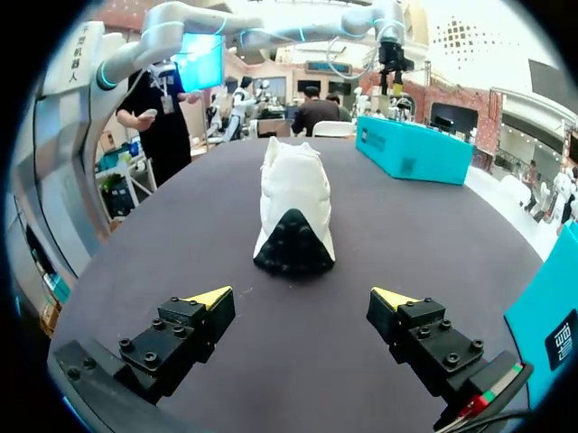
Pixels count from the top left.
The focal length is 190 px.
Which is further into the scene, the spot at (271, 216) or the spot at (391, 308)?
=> The spot at (271, 216).
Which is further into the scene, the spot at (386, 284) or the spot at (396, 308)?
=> The spot at (386, 284).
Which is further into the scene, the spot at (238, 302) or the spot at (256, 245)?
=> The spot at (256, 245).
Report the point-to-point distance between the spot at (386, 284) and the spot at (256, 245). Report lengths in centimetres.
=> 15.5 centimeters.
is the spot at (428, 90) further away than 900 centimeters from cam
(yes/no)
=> No.
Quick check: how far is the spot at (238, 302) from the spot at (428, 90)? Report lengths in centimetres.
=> 706.8 centimeters.
